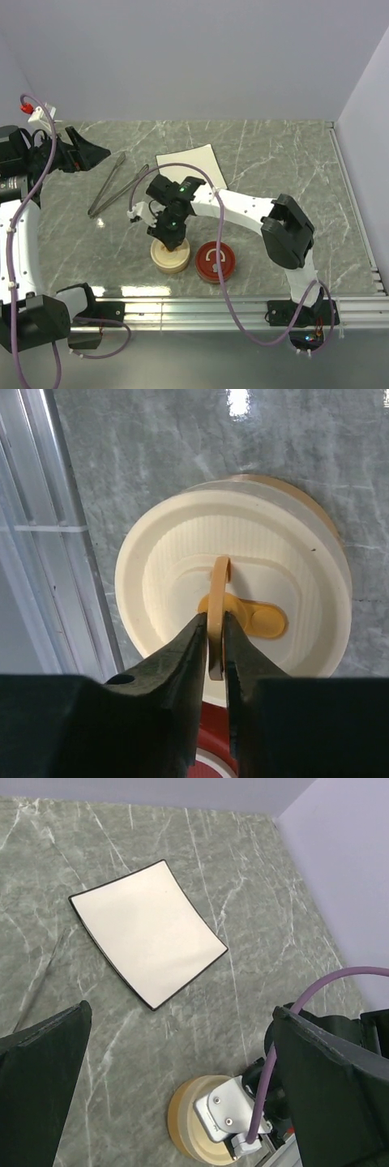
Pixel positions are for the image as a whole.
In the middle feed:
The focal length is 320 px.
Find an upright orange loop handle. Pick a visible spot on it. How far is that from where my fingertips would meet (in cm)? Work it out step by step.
Where the fingertips would meet: at (214, 621), depth ≈ 14.9 cm
Upright orange loop handle: at (220, 579), depth ≈ 13.5 cm
Forward = object depth - fingertip depth = 13.5 - 14.9 = -1.4 cm
Right of the fingertips ≈ 0.3 cm
Down from the fingertips ≈ -1.9 cm
Straight-line distance = √(forward² + right² + down²) = √((-1.4)² + 0.3² + (-1.9)²) = 2.4 cm
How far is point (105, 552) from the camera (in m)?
0.24
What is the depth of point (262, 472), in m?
0.18
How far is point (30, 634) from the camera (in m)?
0.30
